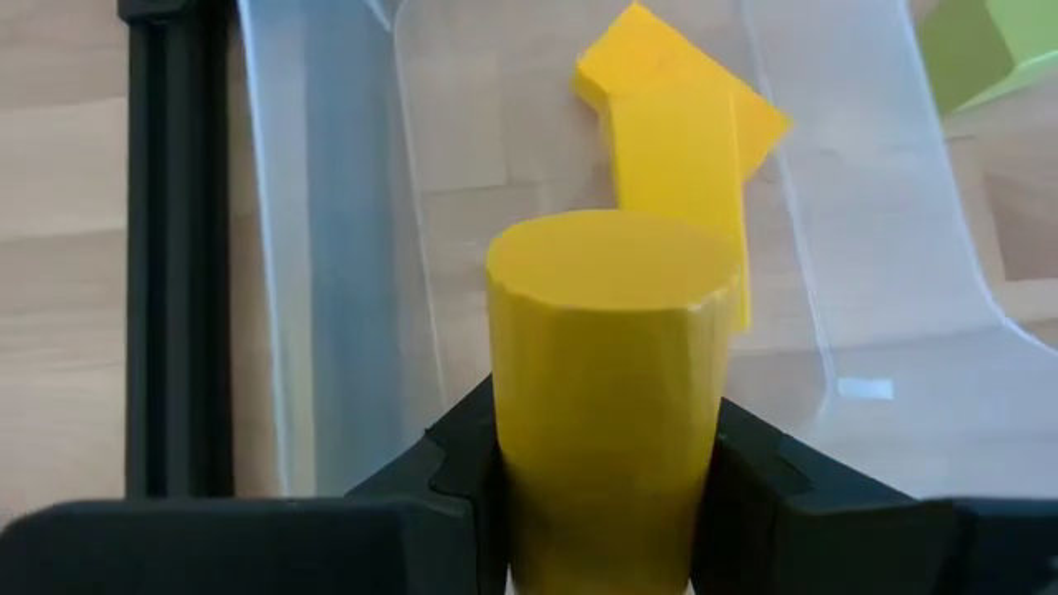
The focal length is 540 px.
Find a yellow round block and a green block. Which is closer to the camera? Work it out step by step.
Yellow round block: pixel (612, 280), depth: about 6.1 cm
Green block: pixel (986, 38), depth: about 14.7 cm
Comparison: 6.1 < 14.7
Closer to the camera: yellow round block
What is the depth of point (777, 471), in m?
0.065
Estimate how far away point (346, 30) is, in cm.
16.5
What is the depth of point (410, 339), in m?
0.168
